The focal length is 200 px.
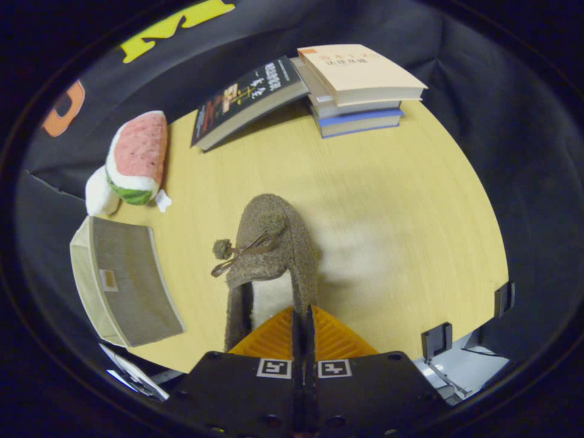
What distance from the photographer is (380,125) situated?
308mm

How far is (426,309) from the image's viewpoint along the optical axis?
21.5 centimetres

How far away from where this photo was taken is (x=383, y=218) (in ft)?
0.898

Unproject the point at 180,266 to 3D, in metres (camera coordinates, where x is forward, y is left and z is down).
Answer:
(0.330, 0.223, 0.105)

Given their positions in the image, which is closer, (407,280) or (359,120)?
(407,280)

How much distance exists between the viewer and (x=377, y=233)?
0.269 meters

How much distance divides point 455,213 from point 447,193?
1.69 inches

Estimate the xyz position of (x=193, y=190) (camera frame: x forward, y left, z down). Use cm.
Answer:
(36.7, 20.6, -6.7)

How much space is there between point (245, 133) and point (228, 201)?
17.7 centimetres

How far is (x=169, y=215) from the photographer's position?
36.6 cm

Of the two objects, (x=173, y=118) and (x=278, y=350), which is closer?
(x=278, y=350)

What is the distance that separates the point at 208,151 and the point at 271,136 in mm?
149

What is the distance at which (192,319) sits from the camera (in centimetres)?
30.4

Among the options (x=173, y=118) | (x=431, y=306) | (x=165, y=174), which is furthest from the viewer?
(x=173, y=118)

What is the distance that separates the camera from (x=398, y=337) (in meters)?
0.213

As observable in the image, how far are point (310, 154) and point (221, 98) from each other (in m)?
0.265

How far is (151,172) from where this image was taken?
0.326 meters

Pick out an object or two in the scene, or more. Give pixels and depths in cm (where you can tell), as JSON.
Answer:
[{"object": "beige fabric storage box", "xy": [123, 282]}, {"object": "dark book", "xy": [247, 100], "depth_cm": 28.2}, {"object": "watermelon-slice plush", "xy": [136, 159]}, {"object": "wooden table", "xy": [403, 231], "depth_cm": 26.1}, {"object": "brown fuzzy shoe", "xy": [272, 243]}]
